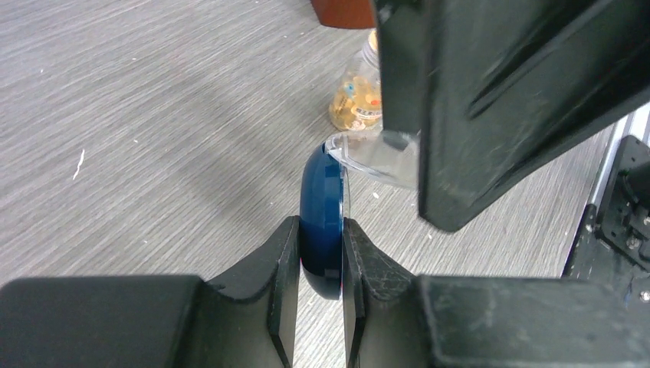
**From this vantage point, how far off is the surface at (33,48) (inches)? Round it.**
About 11 inches from the camera.

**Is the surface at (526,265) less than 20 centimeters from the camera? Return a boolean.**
false

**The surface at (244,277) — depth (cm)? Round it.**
8 centimeters or so.

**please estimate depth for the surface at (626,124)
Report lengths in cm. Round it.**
48 centimeters from the camera.

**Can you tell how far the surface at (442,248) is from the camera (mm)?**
Roughly 301 millimeters.

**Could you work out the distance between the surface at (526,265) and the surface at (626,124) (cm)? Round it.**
About 33 centimeters.

